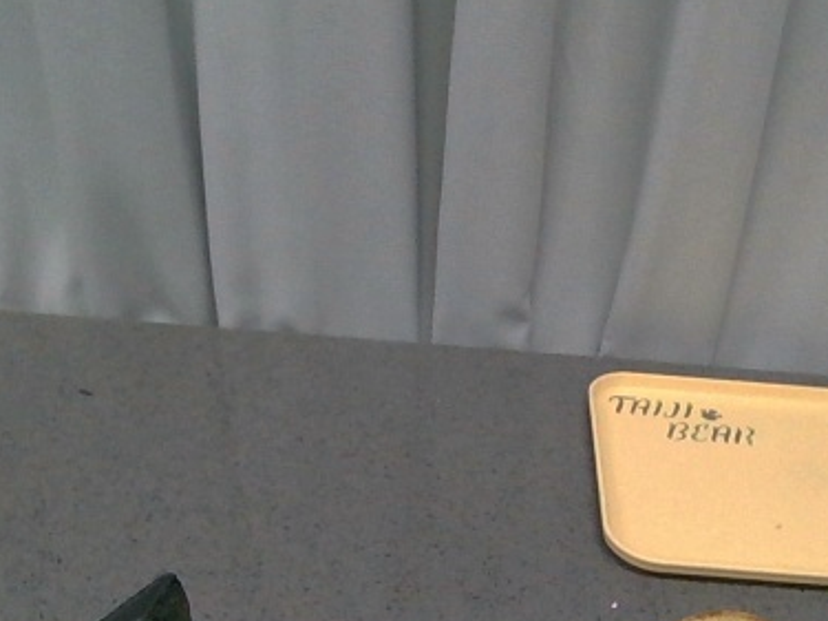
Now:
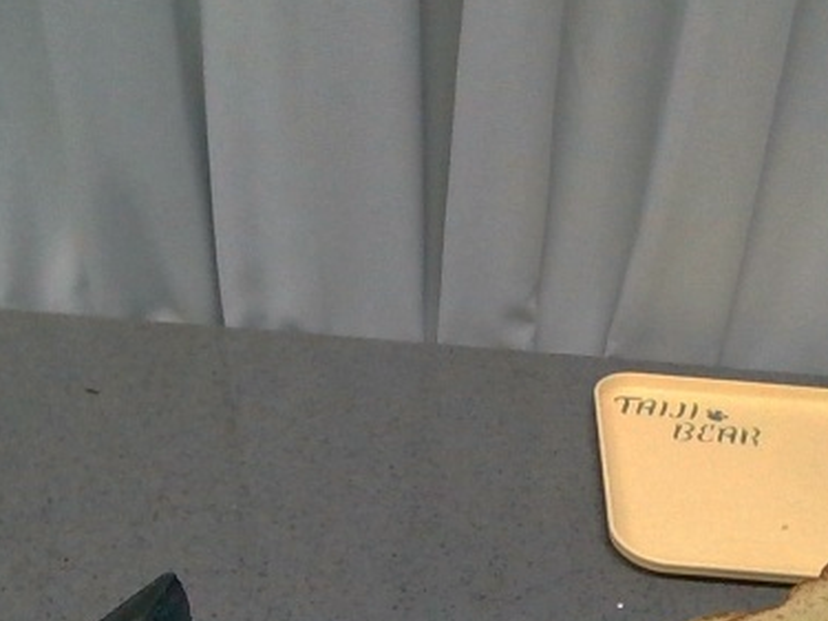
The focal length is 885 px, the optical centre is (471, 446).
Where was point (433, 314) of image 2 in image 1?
[428, 314]
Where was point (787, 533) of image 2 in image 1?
[781, 532]
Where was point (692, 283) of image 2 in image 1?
[686, 283]
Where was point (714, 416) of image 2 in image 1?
[708, 415]
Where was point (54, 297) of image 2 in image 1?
[47, 298]
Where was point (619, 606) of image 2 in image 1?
[613, 606]
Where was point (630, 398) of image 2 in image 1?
[624, 398]
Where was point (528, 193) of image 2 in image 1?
[522, 193]
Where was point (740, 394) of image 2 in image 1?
[735, 393]
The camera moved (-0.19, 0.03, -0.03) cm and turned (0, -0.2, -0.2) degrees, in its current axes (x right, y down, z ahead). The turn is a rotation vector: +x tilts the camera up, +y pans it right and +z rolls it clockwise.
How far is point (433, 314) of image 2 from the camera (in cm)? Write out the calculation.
Match in image 1: (428, 314)
Lens distortion: small
Without the rotation = (428, 314) rotated by (0, 0.2, 0.2) degrees = (432, 314)
Shift in x = 432 - 433 = -1 px, too small to triangulate
Depth by eye ~ 75.0 cm
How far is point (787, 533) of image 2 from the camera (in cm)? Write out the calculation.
Match in image 1: (781, 532)
Lens distortion: small
Without the rotation = (781, 532) rotated by (0, 0.2, 0.2) degrees = (784, 533)
Shift in x = 784 - 787 = -3 px, too small to triangulate
Depth by eye ~ 57.0 cm
